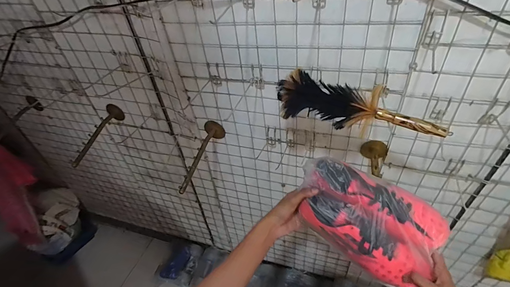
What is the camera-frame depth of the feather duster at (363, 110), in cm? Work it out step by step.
Opposite edges: (277, 97), (452, 132)
True span across the view: about 34.9 cm
Apparent span = sqrt((452 - 277)^2 + (132 - 97)^2) = 178 px
Focal length: about 270 px
Depth = focal length * true span / apparent span = 270 * 34.9 / 178 = 52.9 cm
